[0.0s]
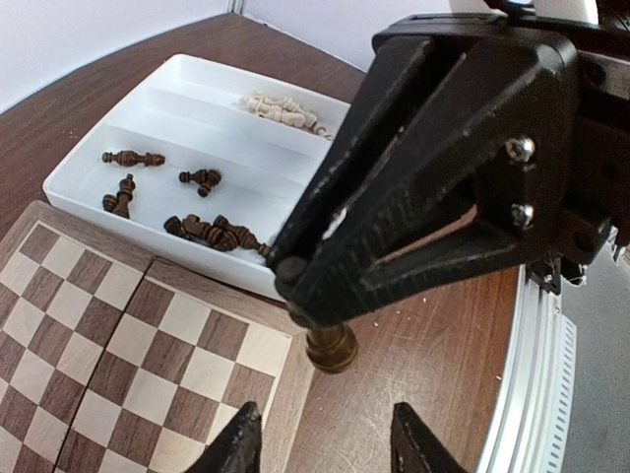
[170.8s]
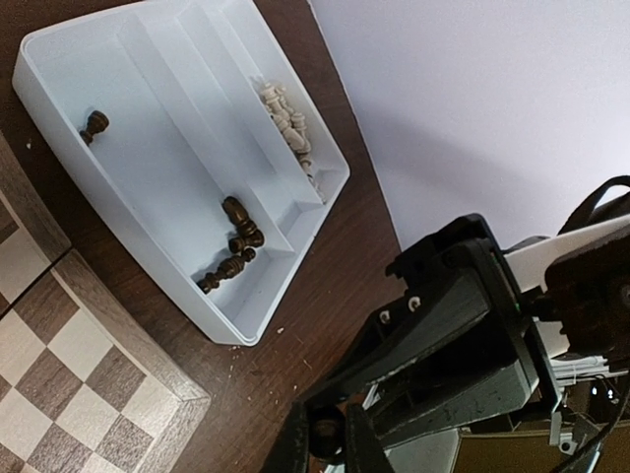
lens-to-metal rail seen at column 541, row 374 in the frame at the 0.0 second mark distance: 31.2 cm.
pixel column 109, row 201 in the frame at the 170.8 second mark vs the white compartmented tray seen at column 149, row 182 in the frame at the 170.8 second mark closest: Pixel column 109, row 201 in the frame at the 170.8 second mark.
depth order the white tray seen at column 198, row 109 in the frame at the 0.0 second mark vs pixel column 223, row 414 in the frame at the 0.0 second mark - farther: The white tray seen at column 198, row 109 in the frame at the 0.0 second mark.
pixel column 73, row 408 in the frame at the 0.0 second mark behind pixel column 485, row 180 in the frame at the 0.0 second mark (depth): 7.7 cm.
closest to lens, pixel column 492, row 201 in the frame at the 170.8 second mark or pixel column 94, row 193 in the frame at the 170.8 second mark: Pixel column 94, row 193 in the frame at the 170.8 second mark.
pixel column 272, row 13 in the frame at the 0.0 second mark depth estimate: 62.2 cm.
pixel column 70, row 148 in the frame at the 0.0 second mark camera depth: 29.0 cm.
